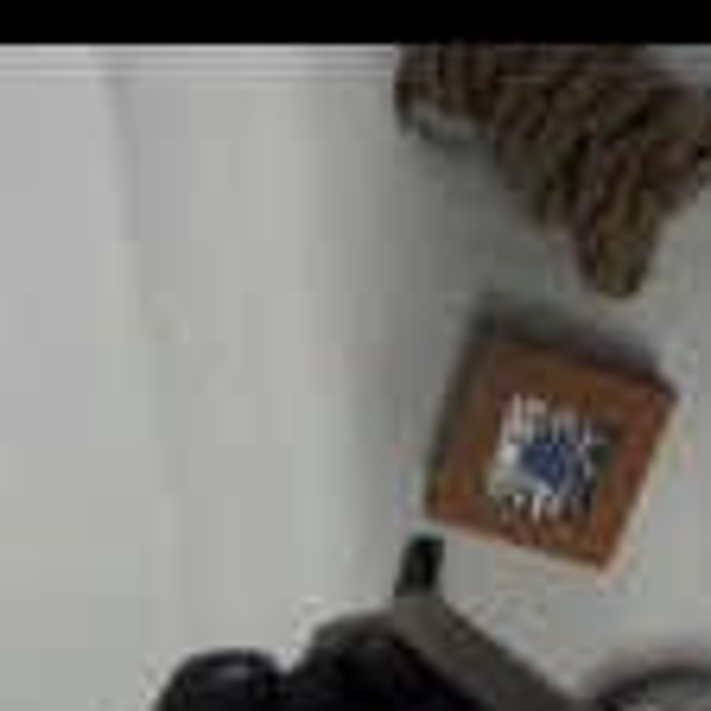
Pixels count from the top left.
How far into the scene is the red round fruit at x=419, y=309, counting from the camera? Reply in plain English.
The camera can't see the red round fruit from here.
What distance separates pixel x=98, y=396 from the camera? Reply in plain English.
I'd estimate 39.4 centimetres.
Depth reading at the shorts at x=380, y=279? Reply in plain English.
I can't see the shorts here.
